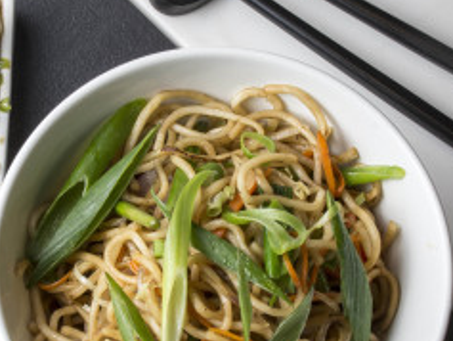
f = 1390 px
[request] Please tell me the depth of the white bowl at pixel (406, 261) as seen from the camera. Report lengths in cm.
[reply] 51.5 centimetres
